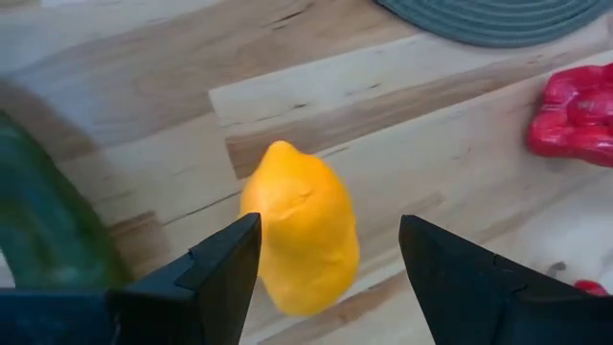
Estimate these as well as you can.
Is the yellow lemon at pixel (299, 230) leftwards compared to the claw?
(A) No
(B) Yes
B
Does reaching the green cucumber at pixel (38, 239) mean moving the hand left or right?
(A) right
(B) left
B
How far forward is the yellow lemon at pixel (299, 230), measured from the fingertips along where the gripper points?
0.9 centimetres
